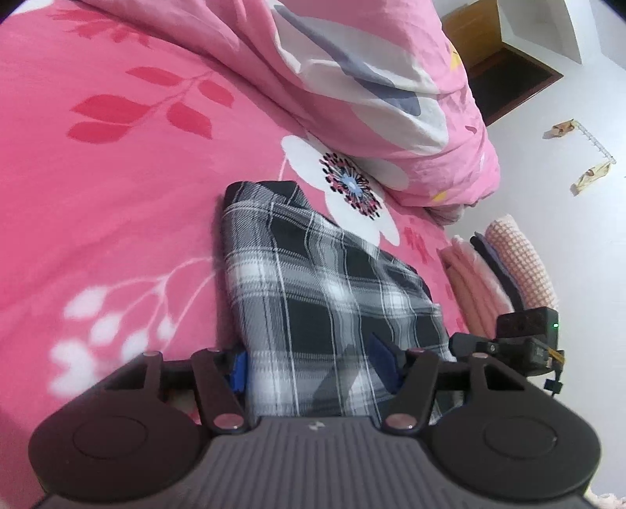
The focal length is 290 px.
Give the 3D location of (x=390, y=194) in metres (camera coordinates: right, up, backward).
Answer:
(0.144, 0.140, -0.527)

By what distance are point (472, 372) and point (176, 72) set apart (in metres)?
0.33

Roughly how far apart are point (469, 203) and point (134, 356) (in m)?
0.89

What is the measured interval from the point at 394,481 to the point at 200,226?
0.499ft

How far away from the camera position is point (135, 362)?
8.2 centimetres

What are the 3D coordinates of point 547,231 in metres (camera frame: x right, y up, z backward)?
(1.340, 0.210, -1.276)

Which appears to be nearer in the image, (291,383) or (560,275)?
(291,383)

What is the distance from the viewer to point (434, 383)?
0.08 metres

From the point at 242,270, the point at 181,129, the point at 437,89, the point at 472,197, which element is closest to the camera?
the point at 242,270

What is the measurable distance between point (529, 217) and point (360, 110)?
160.6 centimetres

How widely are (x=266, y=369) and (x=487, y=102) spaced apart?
2.59 m

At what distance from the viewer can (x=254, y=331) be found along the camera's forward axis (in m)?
0.12

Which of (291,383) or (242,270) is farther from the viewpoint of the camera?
(242,270)

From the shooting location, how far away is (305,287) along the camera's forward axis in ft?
0.51

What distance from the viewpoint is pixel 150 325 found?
104mm

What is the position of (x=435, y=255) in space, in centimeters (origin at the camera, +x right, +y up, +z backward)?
(27.9, 2.9, -63.4)

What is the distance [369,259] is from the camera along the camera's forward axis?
0.23 metres

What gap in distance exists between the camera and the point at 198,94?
0.23 m

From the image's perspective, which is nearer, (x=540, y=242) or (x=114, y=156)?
(x=114, y=156)

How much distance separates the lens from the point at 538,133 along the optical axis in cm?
138.4

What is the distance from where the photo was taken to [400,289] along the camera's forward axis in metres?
0.23

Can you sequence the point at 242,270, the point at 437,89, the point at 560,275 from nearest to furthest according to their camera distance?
the point at 242,270
the point at 437,89
the point at 560,275

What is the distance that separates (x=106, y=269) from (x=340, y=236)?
5.97 inches
